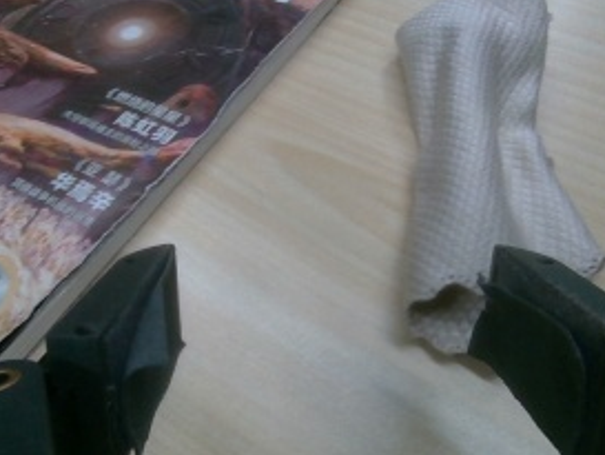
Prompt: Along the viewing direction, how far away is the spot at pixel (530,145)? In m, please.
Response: about 0.174 meters

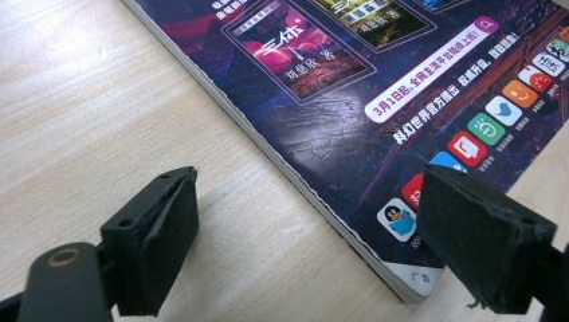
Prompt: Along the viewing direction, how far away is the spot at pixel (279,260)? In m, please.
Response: about 0.100 meters

